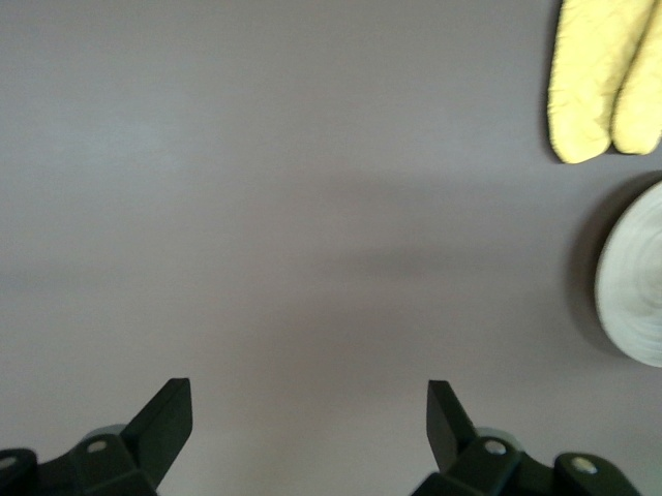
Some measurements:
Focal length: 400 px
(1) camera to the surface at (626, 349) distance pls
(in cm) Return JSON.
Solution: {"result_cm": 59.4}
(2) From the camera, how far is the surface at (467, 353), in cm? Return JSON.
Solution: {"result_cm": 59.9}
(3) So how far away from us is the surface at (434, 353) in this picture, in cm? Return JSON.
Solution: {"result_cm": 59.0}
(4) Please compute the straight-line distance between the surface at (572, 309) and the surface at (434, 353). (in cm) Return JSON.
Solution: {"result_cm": 22.9}
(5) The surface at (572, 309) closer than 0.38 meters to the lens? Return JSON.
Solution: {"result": false}
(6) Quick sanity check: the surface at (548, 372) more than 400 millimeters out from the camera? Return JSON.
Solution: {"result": true}
